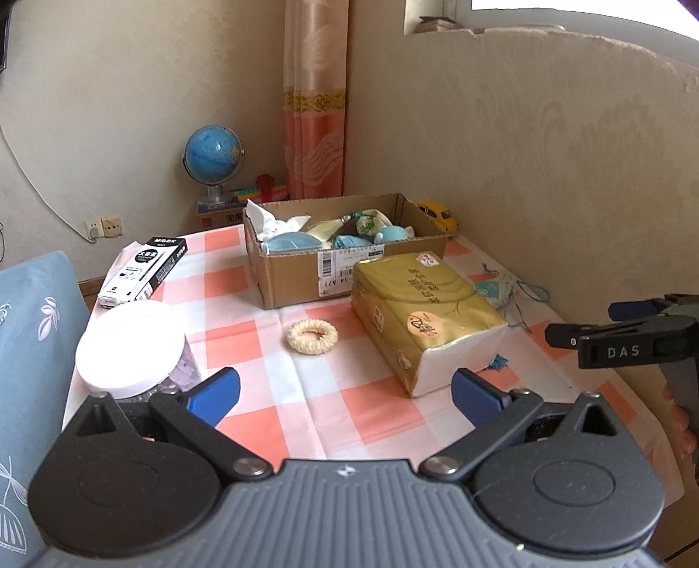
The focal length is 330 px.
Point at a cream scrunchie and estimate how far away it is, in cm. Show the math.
Location: (313, 335)
Endpoints: (284, 337), (337, 337)
Size in pixels = 337 - 284 = 53 px
Physical size ≈ 5.1 cm
Depth = focal length × physical size / size in pixels = 330 × 5.1 / 53 = 31.8 cm
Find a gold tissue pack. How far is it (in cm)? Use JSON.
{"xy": [420, 306], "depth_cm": 27.0}
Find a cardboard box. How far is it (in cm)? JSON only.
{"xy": [306, 275], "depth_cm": 33.8}
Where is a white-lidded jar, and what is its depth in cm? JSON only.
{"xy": [131, 345], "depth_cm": 20.6}
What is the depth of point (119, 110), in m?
0.85
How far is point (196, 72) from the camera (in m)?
0.90
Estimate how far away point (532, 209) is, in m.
0.39
